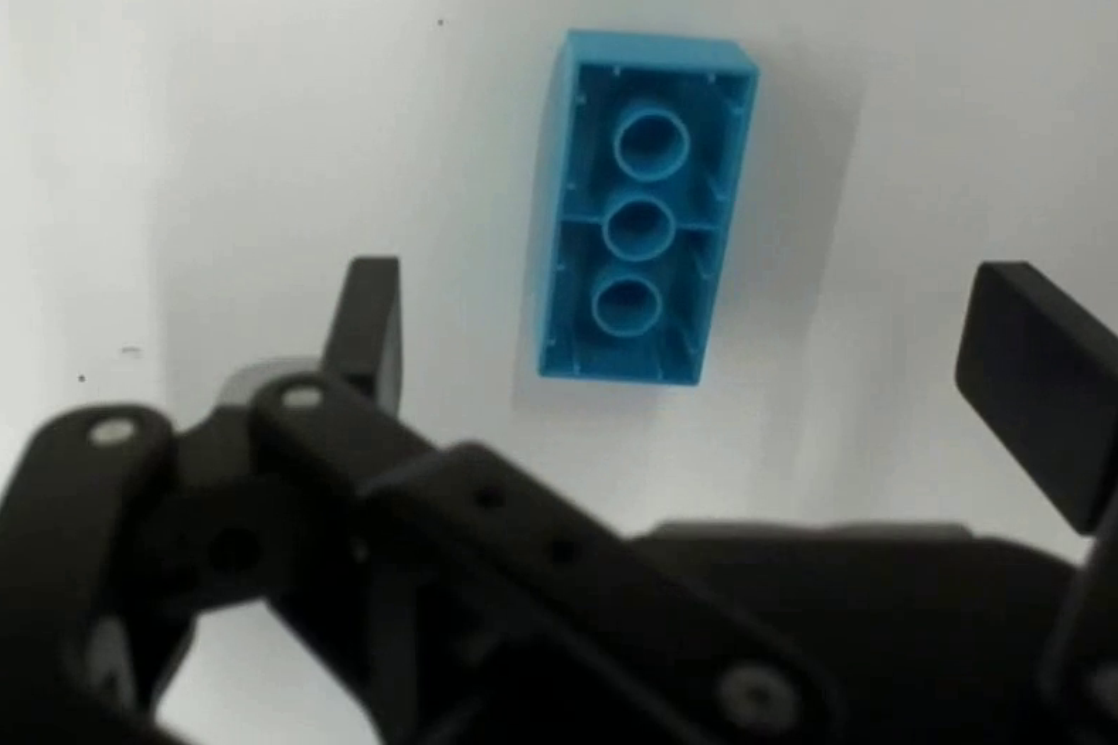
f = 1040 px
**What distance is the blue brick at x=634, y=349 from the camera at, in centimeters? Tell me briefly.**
The depth of the blue brick at x=634, y=349 is 20.9 centimeters.

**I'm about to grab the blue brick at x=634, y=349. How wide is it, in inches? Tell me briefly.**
The blue brick at x=634, y=349 is roughly 1.3 inches across.

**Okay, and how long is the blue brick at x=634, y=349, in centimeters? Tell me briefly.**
End to end, the blue brick at x=634, y=349 spans about 6.8 centimeters.

